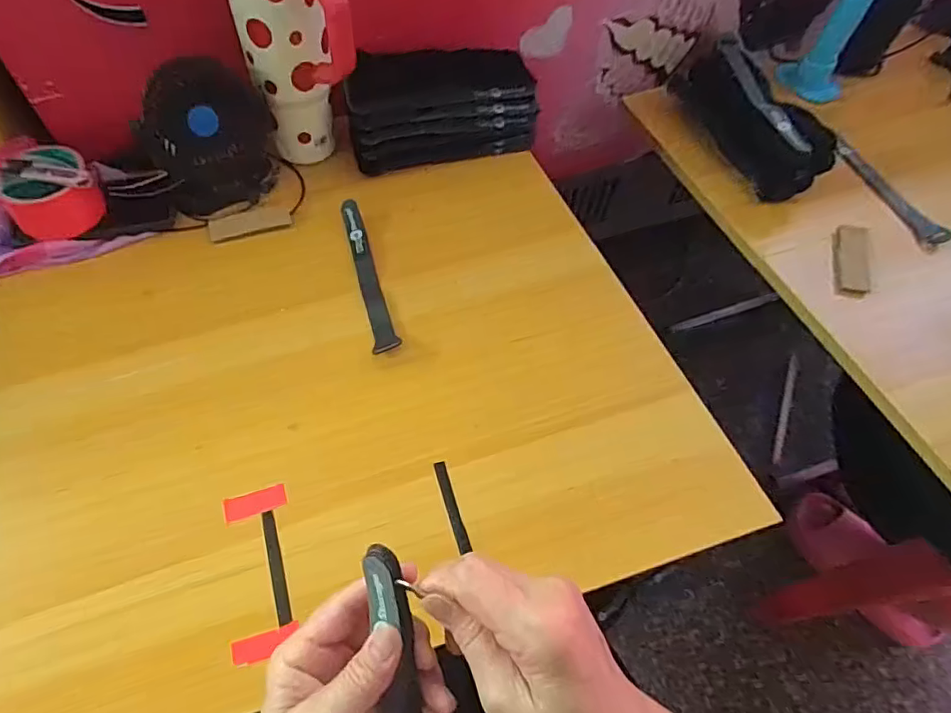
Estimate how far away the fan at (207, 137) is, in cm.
56.5
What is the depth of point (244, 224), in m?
0.587
